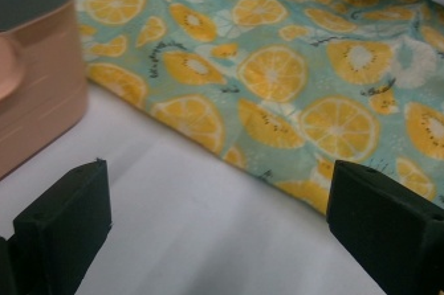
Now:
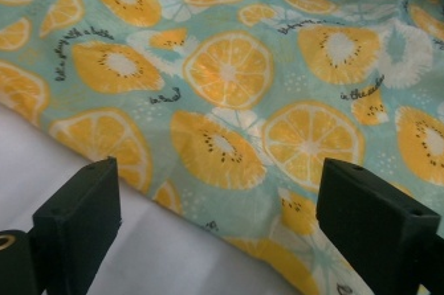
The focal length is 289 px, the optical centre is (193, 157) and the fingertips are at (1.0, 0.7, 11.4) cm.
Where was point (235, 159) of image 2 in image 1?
[283, 130]
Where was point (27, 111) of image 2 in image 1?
[134, 97]
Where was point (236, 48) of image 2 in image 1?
[277, 57]
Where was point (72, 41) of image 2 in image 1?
[162, 50]
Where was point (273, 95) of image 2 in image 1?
[307, 92]
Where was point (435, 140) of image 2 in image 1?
[437, 127]
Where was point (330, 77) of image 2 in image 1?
[352, 78]
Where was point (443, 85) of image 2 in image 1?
out of view
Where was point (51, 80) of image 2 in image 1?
[147, 77]
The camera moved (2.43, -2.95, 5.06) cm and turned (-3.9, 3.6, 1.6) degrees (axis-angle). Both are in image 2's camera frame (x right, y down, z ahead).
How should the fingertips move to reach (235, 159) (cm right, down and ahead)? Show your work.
Same point in image 1: (283, 130)
Lens distortion: small
Corrected for the turn = (283, 130) rotated by (3.9, -3.6, -1.6) degrees = (263, 108)
Disparity in y = 108 - 159 = -51 px
Pixels from centre = 108 - 157 = -49 px
Depth = (focal length * move down - pixels from centre * move ahead) / disparity = (289 * (-2.95) - (-49) * 5.06) / (-51) = (-852.55 - (-247.94)) / (-51) = -604.61 / (-51) = 11.9 cm
Right of the camera = (x - centre x) * depth / focal length = (235 - 193) * 11.9 / 289 = 1.7 cm
Down from the camera = (y - centre y) * depth / focal length = (159 - 157) * 11.9 / 289 = 0.1 cm
Offset = (right, down, depth) - fingertips = (1.7, 0.1, 11.9) - (1.0, 0.7, 11.4) = (0.7, -0.6, 0.5) cm
Would closing now pinch that exact spot? maybe
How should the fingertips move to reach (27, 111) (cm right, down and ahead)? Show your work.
Same point in image 1: (134, 97)
Lens distortion: small
Corrected for the turn = (134, 97) rotated by (3.9, -3.6, -1.6) degrees = (112, 77)
Disparity in x = 112 - 27 = 85 px
Pixels from centre = 112 - 193 = -81 px
Depth = (focal length * move right - pixels from centre * move ahead) / disparity = (289 * 2.43 - (-81) * 5.06) / 85 = (702.27 - (-409.86)) / 85 = 1112.13 / 85 = 13.1 cm
Right of the camera = (x - centre x) * depth / focal length = (27 - 193) * 13.1 / 289 = -7.5 cm
Down from the camera = (y - centre y) * depth / focal length = (111 - 157) * 13.1 / 289 = -2.1 cm
Offset = (right, down, depth) - fingertips = (-7.5, -2.1, 13.1) - (1.0, 0.7, 11.4) = (-8.5, -2.8, 1.7) cm
Would closing now pinch that exact spot? no
